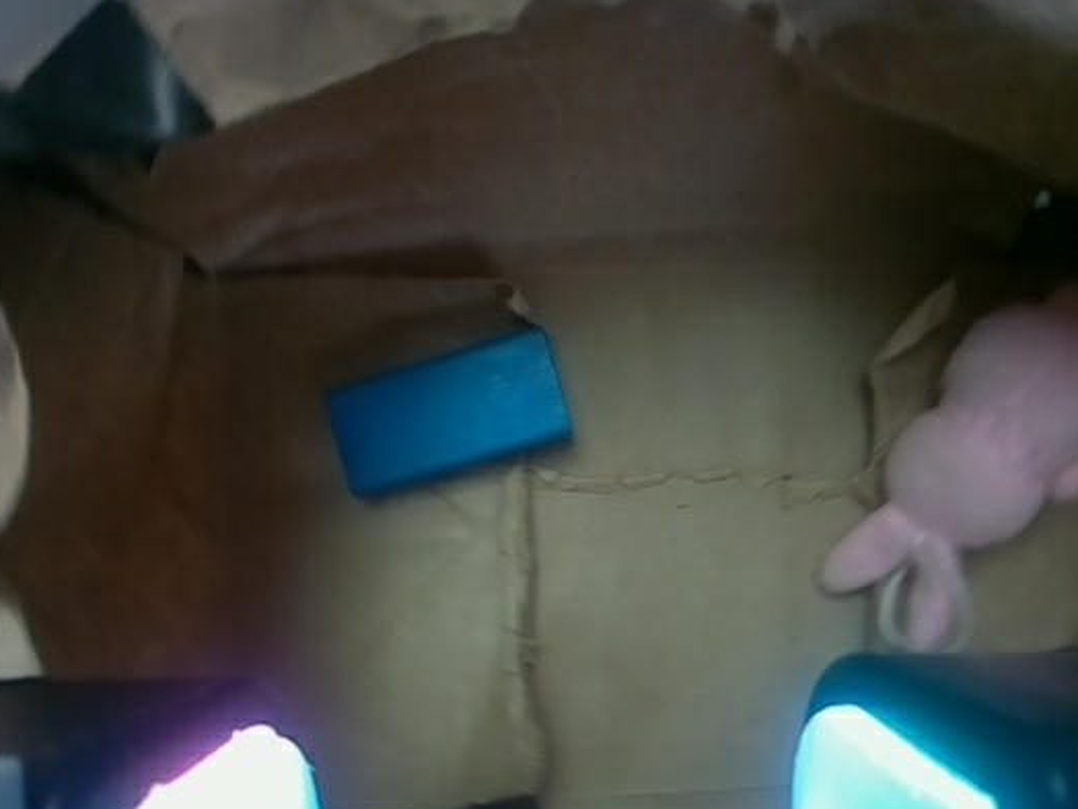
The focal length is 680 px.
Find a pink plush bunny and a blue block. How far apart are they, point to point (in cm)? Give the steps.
Pink plush bunny: at (1002, 451), depth ≈ 16.7 cm
Blue block: at (453, 408), depth ≈ 20.5 cm
Difference in the image plane ≈ 14.4 cm
Depth difference = 20.5 - 16.7 = 3.8 cm
Total distance = sqrt(difference in the image plane^2 + depth difference^2) = sqrt(14.4^2 + 3.8^2) = 14.9 cm
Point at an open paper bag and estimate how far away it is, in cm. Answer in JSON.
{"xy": [583, 101], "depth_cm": 16.5}
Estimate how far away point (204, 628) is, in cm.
20.7
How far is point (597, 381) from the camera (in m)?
0.215
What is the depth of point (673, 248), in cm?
21.0
